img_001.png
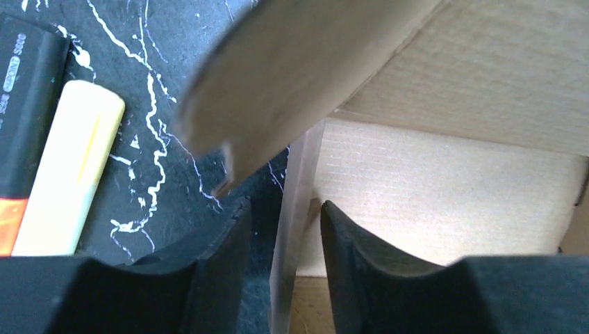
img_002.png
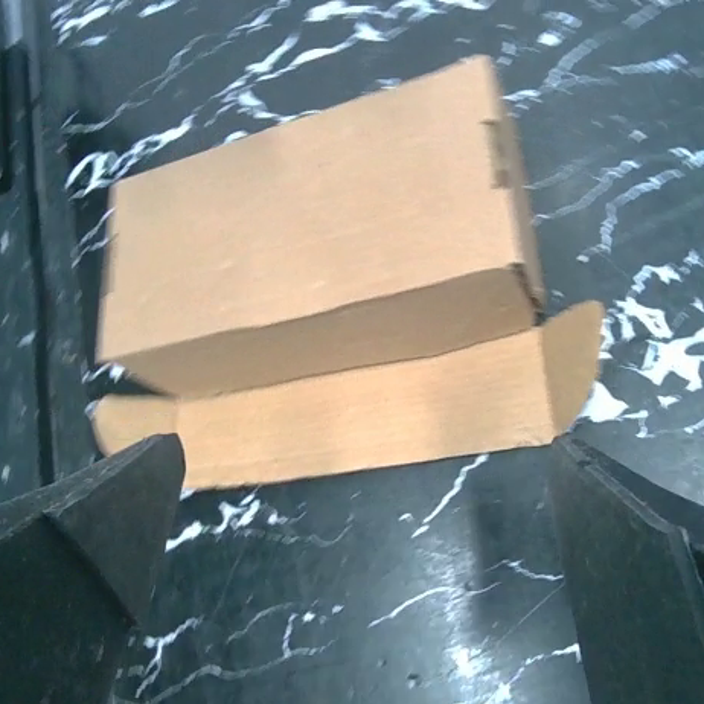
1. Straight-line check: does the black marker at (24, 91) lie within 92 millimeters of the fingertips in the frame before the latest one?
no
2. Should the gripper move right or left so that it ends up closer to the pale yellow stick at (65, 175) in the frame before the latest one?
left
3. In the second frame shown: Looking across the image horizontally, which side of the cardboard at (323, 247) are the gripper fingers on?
right
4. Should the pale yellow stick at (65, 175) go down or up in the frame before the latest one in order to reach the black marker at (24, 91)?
up
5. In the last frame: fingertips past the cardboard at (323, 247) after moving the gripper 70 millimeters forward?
no
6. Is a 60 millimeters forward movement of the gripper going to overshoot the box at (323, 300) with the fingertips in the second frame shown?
no
